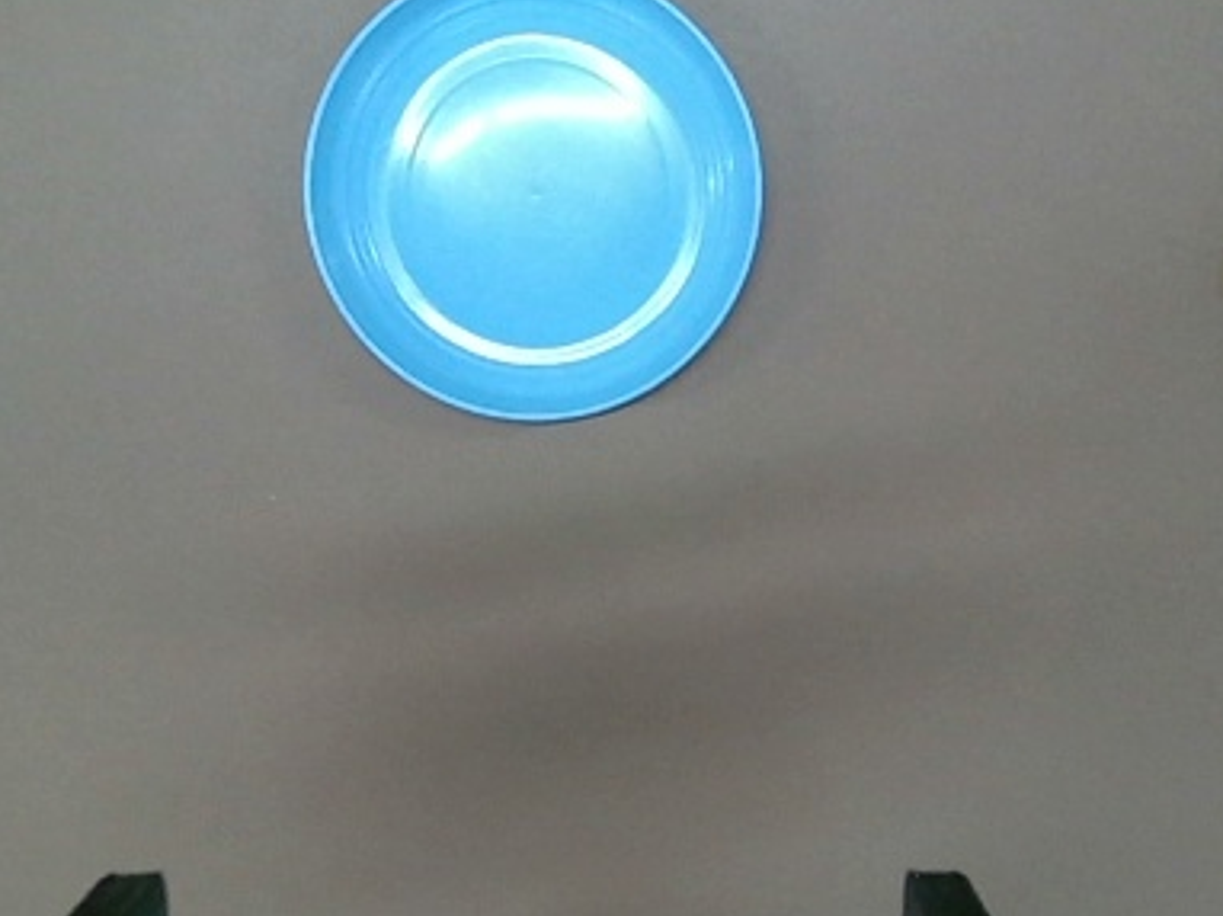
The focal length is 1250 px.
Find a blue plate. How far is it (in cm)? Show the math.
Location: (533, 184)
Edge pixels: (308, 187), (760, 187)
Apparent size = 760 - 308 = 452 px
Real size: about 19.7 cm
Distance = focal length * real size / apparent size = 1250 * 19.7 / 452 = 54.5 cm
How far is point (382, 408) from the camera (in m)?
0.573
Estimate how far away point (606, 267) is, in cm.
55.8
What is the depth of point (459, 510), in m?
0.581
